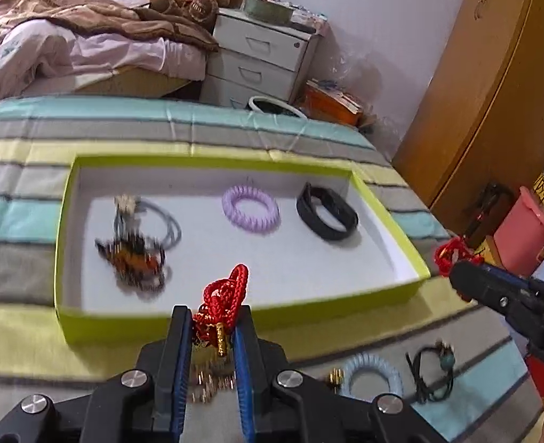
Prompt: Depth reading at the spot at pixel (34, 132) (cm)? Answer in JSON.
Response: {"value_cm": 28.0}

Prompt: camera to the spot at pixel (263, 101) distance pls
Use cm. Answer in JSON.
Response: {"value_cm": 127.3}

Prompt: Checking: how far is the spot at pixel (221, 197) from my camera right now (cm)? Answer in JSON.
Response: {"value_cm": 29.1}

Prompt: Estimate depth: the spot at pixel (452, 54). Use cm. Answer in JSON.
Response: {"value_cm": 121.6}

